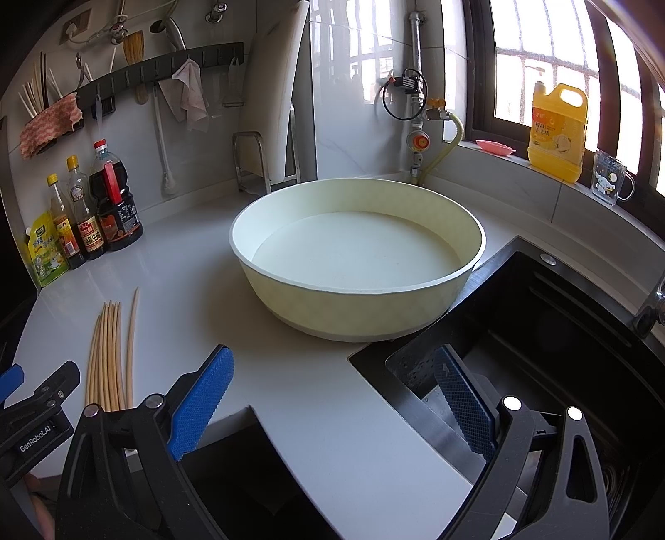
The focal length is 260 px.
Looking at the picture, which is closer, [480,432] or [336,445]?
[480,432]

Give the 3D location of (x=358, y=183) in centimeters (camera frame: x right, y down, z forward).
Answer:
(3.9, -16.2, 39.0)

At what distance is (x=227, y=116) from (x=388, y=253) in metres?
0.554

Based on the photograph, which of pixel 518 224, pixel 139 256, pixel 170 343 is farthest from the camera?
pixel 518 224

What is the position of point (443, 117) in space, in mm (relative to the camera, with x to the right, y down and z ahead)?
(244, -372, 445)

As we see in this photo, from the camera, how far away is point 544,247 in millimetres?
380

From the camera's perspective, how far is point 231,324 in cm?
25.6

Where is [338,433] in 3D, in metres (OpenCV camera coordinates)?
(0.003, 0.111, 0.166)

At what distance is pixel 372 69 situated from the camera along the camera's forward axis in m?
0.405

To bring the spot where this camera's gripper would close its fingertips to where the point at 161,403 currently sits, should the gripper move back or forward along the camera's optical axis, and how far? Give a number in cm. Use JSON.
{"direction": "back", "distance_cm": 6.6}

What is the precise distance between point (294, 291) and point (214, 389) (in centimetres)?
10.2

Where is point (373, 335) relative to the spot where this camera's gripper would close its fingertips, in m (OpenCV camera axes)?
(0.032, 0.008, 0.081)

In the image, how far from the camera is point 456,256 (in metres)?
0.301

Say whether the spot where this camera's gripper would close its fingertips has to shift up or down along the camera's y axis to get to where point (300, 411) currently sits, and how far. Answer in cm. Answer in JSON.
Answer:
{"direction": "down", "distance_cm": 6.4}

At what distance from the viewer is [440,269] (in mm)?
281

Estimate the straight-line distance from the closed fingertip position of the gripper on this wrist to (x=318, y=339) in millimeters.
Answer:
112

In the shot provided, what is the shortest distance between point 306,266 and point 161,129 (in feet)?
1.754

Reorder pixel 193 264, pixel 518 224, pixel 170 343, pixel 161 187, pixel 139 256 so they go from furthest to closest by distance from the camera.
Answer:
pixel 161 187 → pixel 518 224 → pixel 139 256 → pixel 193 264 → pixel 170 343

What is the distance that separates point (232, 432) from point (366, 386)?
0.123 meters

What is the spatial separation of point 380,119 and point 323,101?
6.31 inches

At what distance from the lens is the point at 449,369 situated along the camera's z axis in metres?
0.092

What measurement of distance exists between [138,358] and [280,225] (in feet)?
0.884

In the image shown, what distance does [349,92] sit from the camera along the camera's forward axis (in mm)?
414

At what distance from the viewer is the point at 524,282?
37.4 cm

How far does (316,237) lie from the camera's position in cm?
34.6

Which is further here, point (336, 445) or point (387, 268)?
point (387, 268)

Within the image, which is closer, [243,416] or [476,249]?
[243,416]
